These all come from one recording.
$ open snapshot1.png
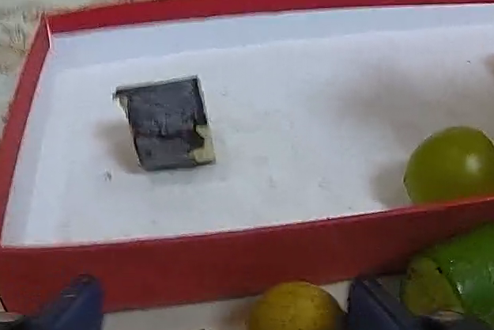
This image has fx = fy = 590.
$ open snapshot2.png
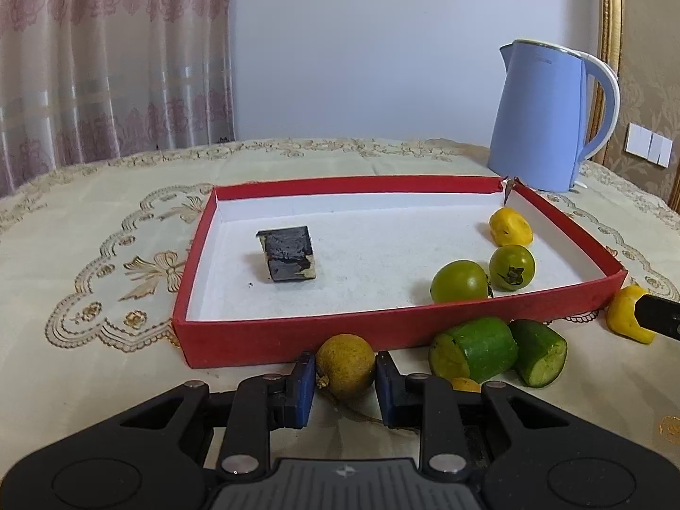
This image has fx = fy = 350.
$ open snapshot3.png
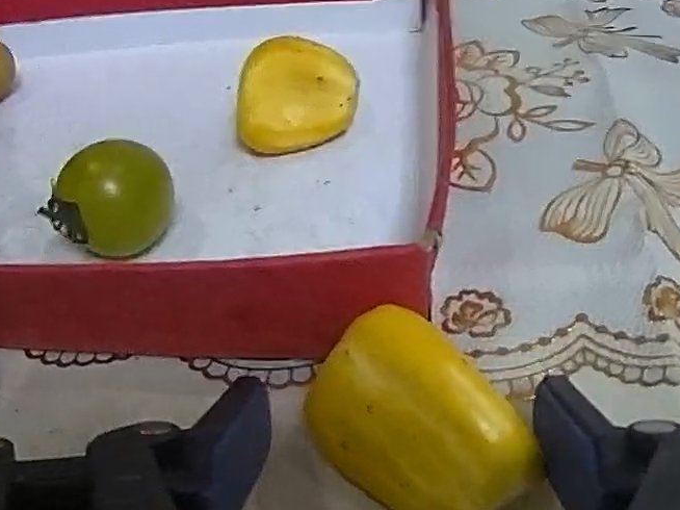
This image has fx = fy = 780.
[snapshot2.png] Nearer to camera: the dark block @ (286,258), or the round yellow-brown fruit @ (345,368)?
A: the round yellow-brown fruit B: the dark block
A
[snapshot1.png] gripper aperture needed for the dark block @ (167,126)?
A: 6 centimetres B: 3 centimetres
B
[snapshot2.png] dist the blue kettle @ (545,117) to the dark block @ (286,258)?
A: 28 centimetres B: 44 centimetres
B
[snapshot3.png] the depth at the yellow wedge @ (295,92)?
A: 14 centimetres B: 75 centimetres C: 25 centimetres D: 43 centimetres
C
